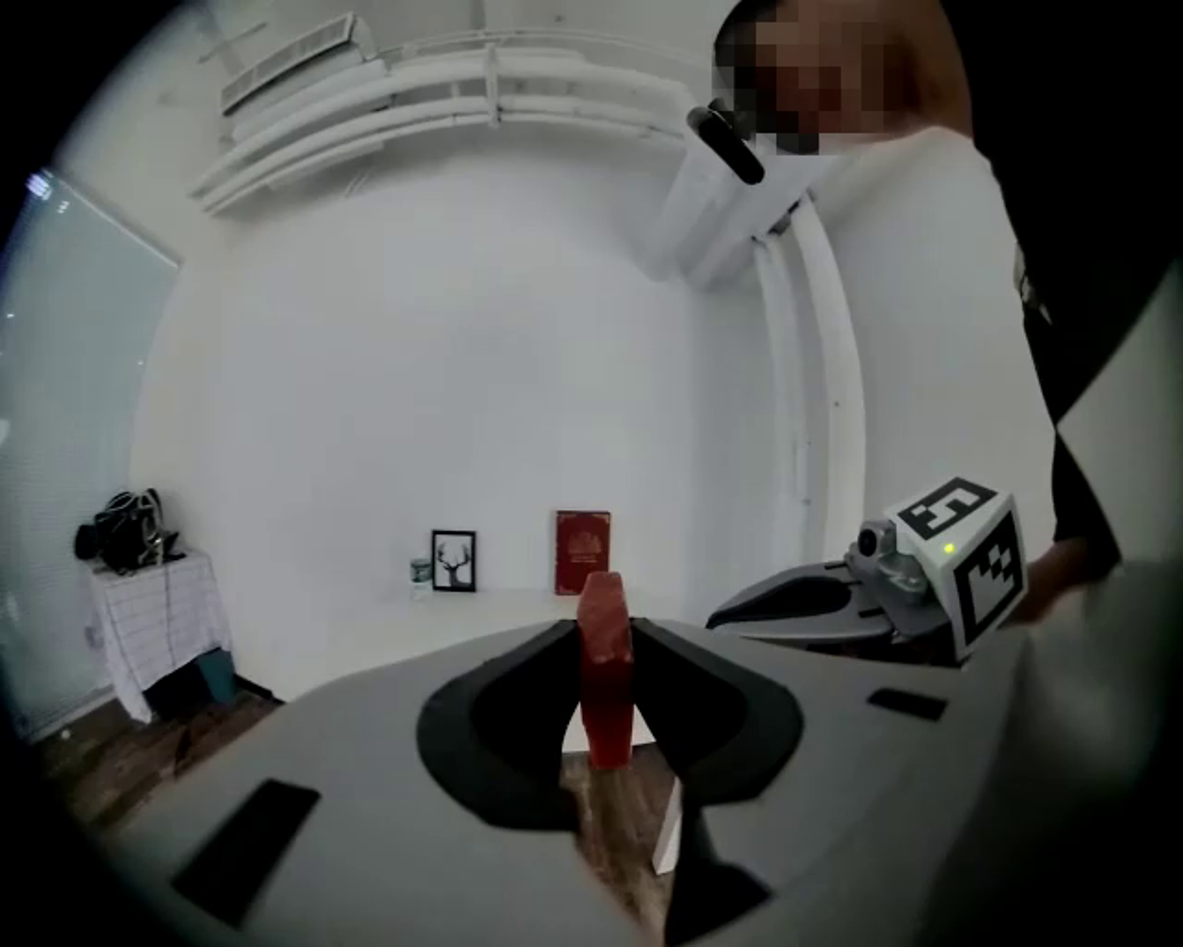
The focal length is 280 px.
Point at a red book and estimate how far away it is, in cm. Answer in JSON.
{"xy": [583, 553], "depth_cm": 88.5}
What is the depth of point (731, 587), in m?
1.006
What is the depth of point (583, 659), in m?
0.092
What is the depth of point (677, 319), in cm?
102.0
